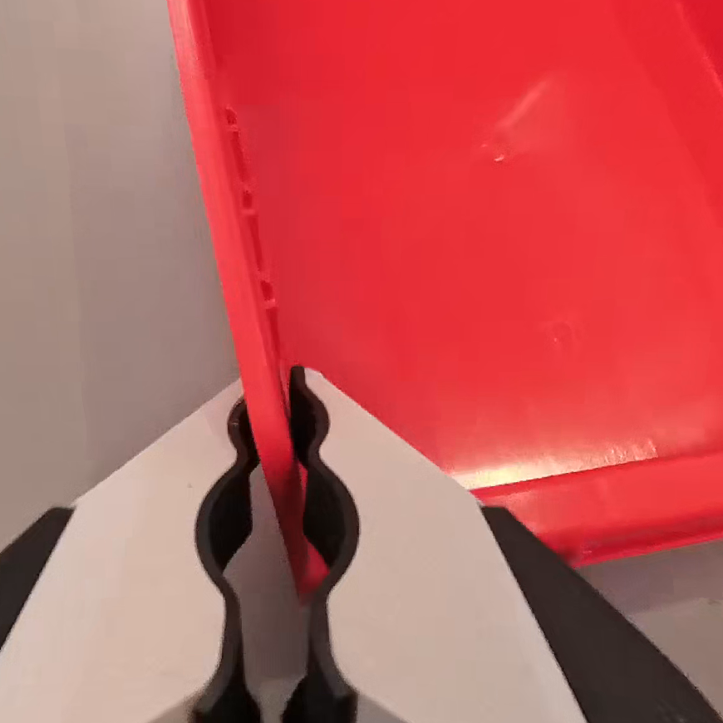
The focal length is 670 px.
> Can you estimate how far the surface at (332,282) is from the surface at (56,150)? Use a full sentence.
Measured point to point, the surface at (56,150) and the surface at (332,282) are 11.4 cm apart.
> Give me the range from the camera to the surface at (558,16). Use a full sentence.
In this image, the depth of the surface at (558,16) is roughly 30.1 cm.
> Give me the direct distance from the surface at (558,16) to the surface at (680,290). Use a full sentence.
The surface at (558,16) and the surface at (680,290) are 12.9 cm apart.
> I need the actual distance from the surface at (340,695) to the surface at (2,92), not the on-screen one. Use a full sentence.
In the real scene, the surface at (340,695) and the surface at (2,92) are separated by 26.7 cm, point to point.
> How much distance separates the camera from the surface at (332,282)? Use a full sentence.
The surface at (332,282) has a depth from the camera of 23.1 cm.
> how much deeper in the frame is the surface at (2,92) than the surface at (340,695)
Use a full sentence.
The range offset of the surface at (2,92) beyond the surface at (340,695) is 18.7 cm.
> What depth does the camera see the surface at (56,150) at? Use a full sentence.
Along the camera's viewing axis, the surface at (56,150) is 24.4 cm out.
